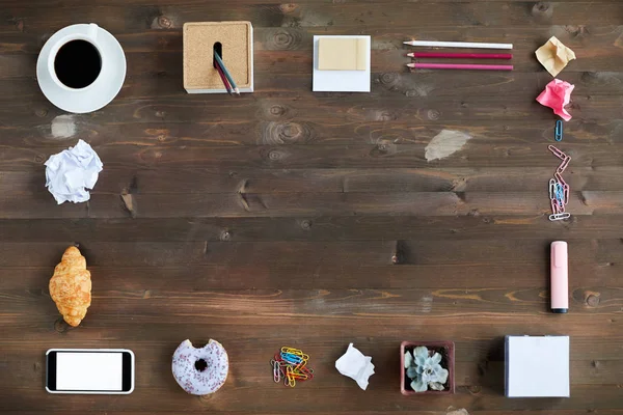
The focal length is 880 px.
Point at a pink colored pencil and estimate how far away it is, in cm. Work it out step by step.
Pixel: (459, 66)
Opposite edges: (407, 65), (512, 67)
Apparent size = √((512 − 407)² + (67 − 65)²) = 105 px
Actual size ≈ 16.8 cm
Depth = focal length × actual size / apparent size = 880 × 16.8 / 105 = 140.8 cm
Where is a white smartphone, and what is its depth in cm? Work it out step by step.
Pixel: (89, 370)
Opposite edges: (46, 370), (133, 371)
Apparent size = √((133 − 46)² + (371 − 370)²) = 87 px
Actual size ≈ 13.9 cm
Depth = focal length × actual size / apparent size = 880 × 13.9 / 87 = 140.6 cm
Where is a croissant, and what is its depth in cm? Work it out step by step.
Pixel: (72, 286)
Opposite edges: (71, 247), (72, 326)
Apparent size = √((72 − 71)² + (326 − 247)²) = 79 px
Actual size ≈ 12.4 cm
Depth = focal length × actual size / apparent size = 880 × 12.4 / 79 = 138.1 cm
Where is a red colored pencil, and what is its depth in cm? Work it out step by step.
Pixel: (460, 55)
Opposite edges: (407, 54), (512, 56)
Apparent size = √((512 − 407)² + (56 − 54)²) = 105 px
Actual size ≈ 16.8 cm
Depth = focal length × actual size / apparent size = 880 × 16.8 / 105 = 140.8 cm
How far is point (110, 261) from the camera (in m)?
1.43
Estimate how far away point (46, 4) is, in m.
1.44
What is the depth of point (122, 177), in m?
1.43
